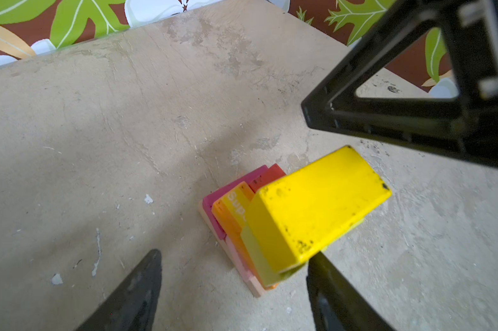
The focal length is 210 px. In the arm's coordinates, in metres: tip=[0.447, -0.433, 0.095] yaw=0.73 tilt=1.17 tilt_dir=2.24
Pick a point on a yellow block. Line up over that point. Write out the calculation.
Yellow block: at (303, 210)
Going straight down, the gripper lands at: (217, 290)
Offset right in the image: about 0.024 m
Offset up in the image: about 0.012 m
Image right, in the arm's axes = (cos(yaw), sin(yaw)) = (cos(0.73), sin(0.73)) = (0.745, 0.667)
Image up, in the arm's axes = (-sin(yaw), cos(yaw)) = (-0.667, 0.745)
Move = offset right * image right + offset up * image up = 0.024 * (0.745, 0.667) + 0.012 * (-0.667, 0.745) = (0.010, 0.025) m
Goal = tip + move = (0.447, -0.433) + (0.010, 0.025) = (0.457, -0.408) m
Distance to move = sqrt(0.010^2 + 0.025^2) = 0.027 m
Already lined up (within 0.02 m)? 0.027 >= 0.02, so no
